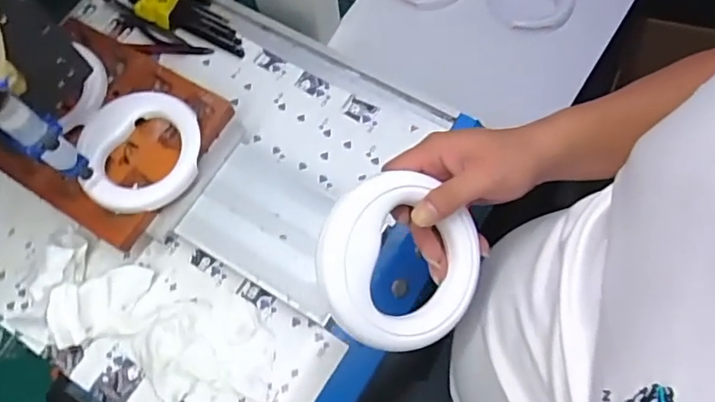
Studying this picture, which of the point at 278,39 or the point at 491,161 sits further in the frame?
the point at 278,39

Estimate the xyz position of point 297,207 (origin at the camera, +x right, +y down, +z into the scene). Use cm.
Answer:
(-6.4, 0.7, 58.9)

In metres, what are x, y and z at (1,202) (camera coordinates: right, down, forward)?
(-0.415, 0.001, 0.650)

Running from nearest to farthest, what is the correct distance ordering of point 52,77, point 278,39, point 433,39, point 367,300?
point 367,300
point 52,77
point 278,39
point 433,39

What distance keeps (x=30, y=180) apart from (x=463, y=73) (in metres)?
0.638

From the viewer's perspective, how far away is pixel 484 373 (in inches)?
18.38

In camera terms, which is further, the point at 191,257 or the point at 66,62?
the point at 191,257

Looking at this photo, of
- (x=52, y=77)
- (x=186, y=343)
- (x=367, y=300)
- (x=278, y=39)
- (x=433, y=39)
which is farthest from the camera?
(x=433, y=39)

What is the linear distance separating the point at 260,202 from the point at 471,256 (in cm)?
25.4

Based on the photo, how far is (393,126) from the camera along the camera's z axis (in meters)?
0.643

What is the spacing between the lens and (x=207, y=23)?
0.696 m

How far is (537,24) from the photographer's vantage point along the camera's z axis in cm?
86.3

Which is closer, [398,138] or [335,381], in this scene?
[335,381]

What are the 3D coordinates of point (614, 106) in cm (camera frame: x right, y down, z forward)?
(21.0, -7.8, 45.7)

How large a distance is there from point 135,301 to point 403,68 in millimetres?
549

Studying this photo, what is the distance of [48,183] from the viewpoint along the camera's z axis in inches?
22.42

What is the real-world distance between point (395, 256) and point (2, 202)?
0.461m

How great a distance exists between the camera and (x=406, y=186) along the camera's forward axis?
41.4 centimetres

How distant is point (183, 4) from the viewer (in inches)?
27.42

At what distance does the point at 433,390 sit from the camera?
26.51 inches

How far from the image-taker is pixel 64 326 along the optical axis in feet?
1.817

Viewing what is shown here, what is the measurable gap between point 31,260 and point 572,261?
557 millimetres

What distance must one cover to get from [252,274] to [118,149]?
198 mm
